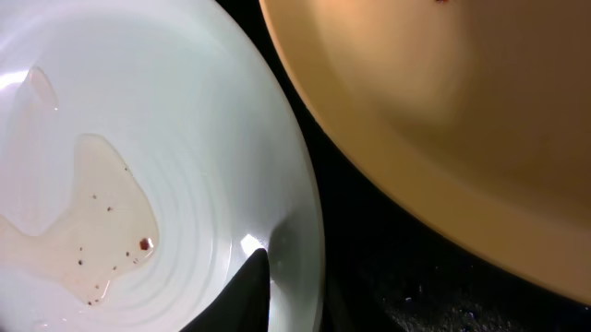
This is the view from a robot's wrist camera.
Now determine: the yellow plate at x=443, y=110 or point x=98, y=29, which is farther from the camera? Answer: Point x=98, y=29 lies farther out.
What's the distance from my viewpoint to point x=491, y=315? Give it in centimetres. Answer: Depth: 8.6 centimetres.
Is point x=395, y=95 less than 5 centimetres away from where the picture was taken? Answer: No.
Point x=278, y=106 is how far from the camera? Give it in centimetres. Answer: Depth: 8.9 centimetres.
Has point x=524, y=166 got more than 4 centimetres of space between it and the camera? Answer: Yes.
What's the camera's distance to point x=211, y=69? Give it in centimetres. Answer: I'd say 9.6 centimetres.
